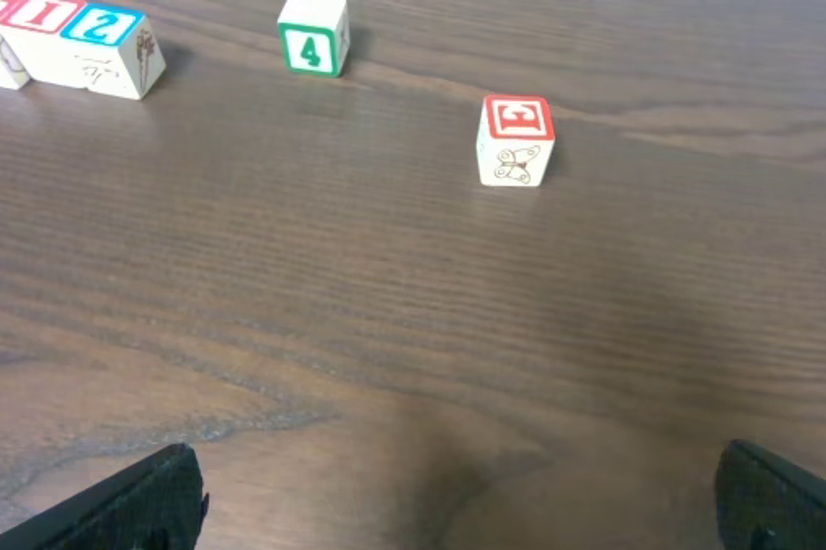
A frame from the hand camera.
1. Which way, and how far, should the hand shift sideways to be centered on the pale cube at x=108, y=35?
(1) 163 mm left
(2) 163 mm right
(1) 163 mm left
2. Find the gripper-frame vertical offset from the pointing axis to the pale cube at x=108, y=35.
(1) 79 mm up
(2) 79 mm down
(1) 79 mm up
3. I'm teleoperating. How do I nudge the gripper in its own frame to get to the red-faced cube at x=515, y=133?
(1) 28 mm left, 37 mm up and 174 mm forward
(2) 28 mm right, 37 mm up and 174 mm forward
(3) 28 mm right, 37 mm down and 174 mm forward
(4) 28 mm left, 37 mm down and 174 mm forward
(2) 28 mm right, 37 mm up and 174 mm forward
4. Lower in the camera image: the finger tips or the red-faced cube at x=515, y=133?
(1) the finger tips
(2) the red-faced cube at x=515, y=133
(1) the finger tips
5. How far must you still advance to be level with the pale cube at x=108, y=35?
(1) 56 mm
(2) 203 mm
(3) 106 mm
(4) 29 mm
(2) 203 mm
